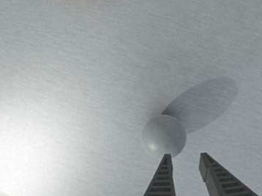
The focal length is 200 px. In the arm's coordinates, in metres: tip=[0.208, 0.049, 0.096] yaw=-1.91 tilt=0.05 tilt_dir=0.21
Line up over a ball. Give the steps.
Ball: pixel (163, 136)
Where the gripper would land: (181, 147)
Error right in the picture ≈ -0.015 m
Error up in the picture ≈ 0.012 m
Picture right, in the arm's axes = (cos(yaw), sin(yaw)) = (cos(-1.91), sin(-1.91)) = (-0.333, -0.943)
Picture up, in the arm's axes = (-sin(yaw), cos(yaw)) = (0.943, -0.333)
Move = error right × picture right + error up × picture up = -0.015 × (-0.333, -0.943) + 0.012 × (0.943, -0.333) = (0.016, 0.010) m
Goal = tip + move = (0.208, 0.049) + (0.016, 0.010) = (0.224, 0.059) m
Length of the move = √(0.016² + 0.010²) = 0.019 m
Lined up to begin with (within 0.02 m)? 0.019 < 0.02, so yes
